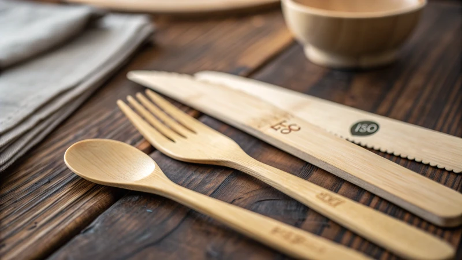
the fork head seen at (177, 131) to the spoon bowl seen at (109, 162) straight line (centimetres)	4.2
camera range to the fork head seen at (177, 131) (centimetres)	31.6
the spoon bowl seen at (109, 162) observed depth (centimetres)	29.0
